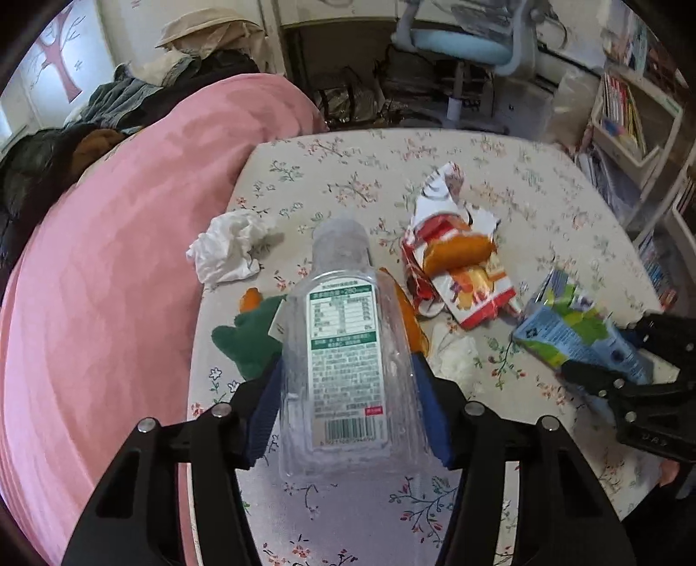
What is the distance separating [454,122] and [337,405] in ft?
3.34

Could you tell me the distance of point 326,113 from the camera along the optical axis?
1.07m

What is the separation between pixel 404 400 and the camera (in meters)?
0.10

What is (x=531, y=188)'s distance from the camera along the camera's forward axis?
0.801 feet

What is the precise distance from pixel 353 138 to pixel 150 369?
1.072 ft

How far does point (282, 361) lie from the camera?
110mm

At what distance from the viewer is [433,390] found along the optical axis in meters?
0.09

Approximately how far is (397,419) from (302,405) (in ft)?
0.12

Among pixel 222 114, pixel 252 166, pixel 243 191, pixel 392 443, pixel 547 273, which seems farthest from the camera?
pixel 222 114

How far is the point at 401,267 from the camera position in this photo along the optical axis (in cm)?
20.1

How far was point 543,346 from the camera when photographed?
5.67 inches

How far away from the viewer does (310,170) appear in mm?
269

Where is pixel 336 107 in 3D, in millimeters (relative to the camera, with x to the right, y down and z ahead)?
(-56, -876, 1053)

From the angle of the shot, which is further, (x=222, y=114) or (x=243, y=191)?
(x=222, y=114)

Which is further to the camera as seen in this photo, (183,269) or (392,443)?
(183,269)

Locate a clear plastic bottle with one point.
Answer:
(344, 331)

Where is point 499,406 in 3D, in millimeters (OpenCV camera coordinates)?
(98, 74, 142)

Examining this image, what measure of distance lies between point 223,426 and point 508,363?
0.567ft
